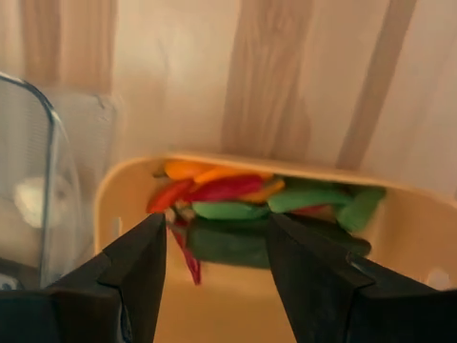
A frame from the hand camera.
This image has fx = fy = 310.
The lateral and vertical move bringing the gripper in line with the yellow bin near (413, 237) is 132 mm to the right and 48 mm down.
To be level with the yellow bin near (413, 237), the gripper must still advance 72 mm.
